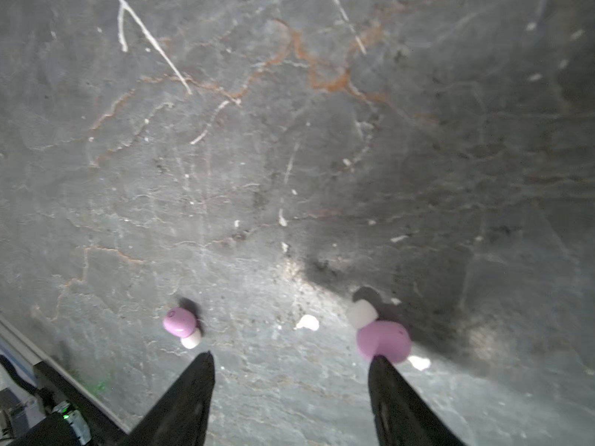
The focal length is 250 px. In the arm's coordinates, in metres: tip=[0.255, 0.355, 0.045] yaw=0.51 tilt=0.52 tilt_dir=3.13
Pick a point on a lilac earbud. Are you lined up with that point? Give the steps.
Lilac earbud: pixel (179, 321)
Spot straight below the gripper: (326, 319)
Gap right in the picture ≈ -0.093 m
Gap up in the picture ≈ -0.020 m
Picture right, in the arm's axes = (cos(yaw), sin(yaw)) = (cos(0.51), sin(0.51)) = (0.873, 0.488)
Picture up, in the arm's axes = (-sin(yaw), cos(yaw)) = (-0.488, 0.873)
Move = gap right × picture right + gap up × picture up = -0.093 × (0.873, 0.488) + (-0.020) × (-0.488, 0.873) = (-0.071, -0.063) m
Target = tip + move = (0.255, 0.355) + (-0.071, -0.063) = (0.184, 0.292) m
Length of the move = √((-0.071)² + (-0.063)²) = 0.095 m
Lined up (within 0.02 m)? 0.095 ≥ 0.02, so no
